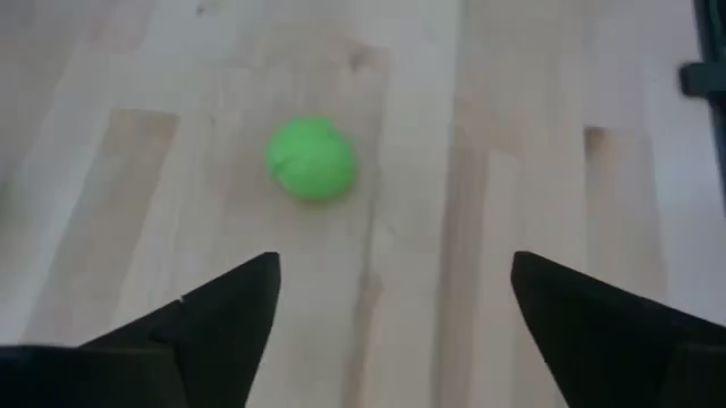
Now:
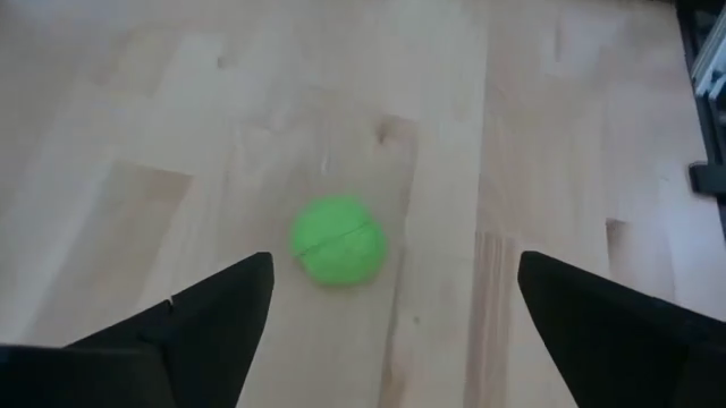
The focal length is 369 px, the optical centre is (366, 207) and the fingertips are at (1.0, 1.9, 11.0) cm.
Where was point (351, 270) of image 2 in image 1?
[324, 185]
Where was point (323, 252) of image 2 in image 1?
[293, 165]
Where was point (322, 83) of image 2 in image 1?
[296, 20]
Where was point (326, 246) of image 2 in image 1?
[296, 160]
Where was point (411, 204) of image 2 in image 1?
[383, 126]
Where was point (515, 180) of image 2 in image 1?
[489, 96]
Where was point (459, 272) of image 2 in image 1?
[433, 185]
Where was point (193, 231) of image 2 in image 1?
[184, 163]
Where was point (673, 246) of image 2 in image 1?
[657, 154]
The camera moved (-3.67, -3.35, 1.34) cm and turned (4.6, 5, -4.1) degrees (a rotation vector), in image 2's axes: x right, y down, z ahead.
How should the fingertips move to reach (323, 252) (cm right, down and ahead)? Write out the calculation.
Match in image 1: (293, 165)
Lens distortion: small
With the camera's turn undone = (293, 165) rotated by (-4.6, -5, 4.1) degrees = (262, 188)
Disparity in y = 188 - 252 = -64 px
Pixels from centre = 188 - 207 = -19 px
Depth = (focal length * move down - pixels from centre * move ahead) / disparity = (369 * (-3.35) - (-19) * 1.34) / (-64) = (-1236.15 - (-25.46)) / (-64) = -1210.69 / (-64) = 18.9 cm
Right of the camera = (x - centre x) * depth / focal length = (323 - 366) * 18.9 / 369 = -2.2 cm
Down from the camera = (y - centre y) * depth / focal length = (252 - 207) * 18.9 / 369 = 2.3 cm
From the fingertips = (right, down, depth) - fingertips = (-2.2, 2.3, 18.9) - (1.0, 1.9, 11.0) = (-3.2, 0.4, 7.9) cm
Is that point where the fingertips would close? no
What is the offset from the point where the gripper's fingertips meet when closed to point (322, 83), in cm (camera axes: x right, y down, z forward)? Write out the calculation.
Match in image 1: (296, 20)
Lens distortion: small
With the camera's turn undone = (296, 20) rotated by (-4.6, -5, 4.1) degrees = (278, 47)
Disparity in x = 278 - 322 = -44 px
Pixels from centre = 278 - 366 = -88 px
Depth = (focal length * move right - pixels from centre * move ahead) / disparity = (369 * (-3.67) - (-88) * 1.34) / (-44) = (-1354.23 - (-117.92)) / (-44) = -1236.31 / (-44) = 28.1 cm
Right of the camera = (x - centre x) * depth / focal length = (322 - 366) * 28.1 / 369 = -3.4 cm
Down from the camera = (y - centre y) * depth / focal length = (83 - 207) * 28.1 / 369 = -9.4 cm
From the fingertips = (right, down, depth) - fingertips = (-3.4, -9.4, 28.1) - (1.0, 1.9, 11.0) = (-4.4, -11.3, 17.1) cm
Is that point where the fingertips would close? no
